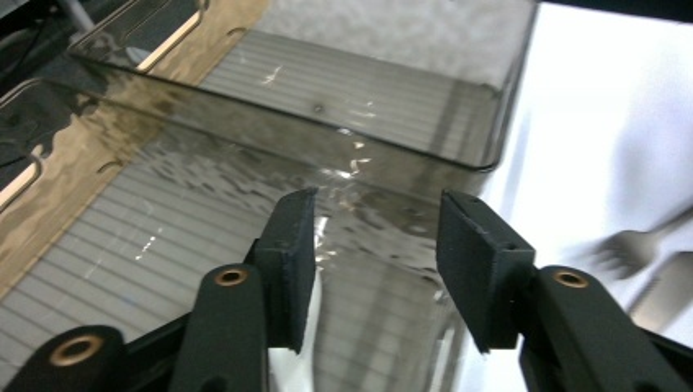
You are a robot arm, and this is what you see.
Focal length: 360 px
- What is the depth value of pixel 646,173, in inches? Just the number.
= 9.4
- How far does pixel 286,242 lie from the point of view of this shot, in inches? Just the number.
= 3.0
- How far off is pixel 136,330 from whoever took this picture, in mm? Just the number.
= 198
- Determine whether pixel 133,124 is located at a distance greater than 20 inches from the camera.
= No.
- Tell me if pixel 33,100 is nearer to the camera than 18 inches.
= Yes.
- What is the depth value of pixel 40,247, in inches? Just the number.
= 8.8
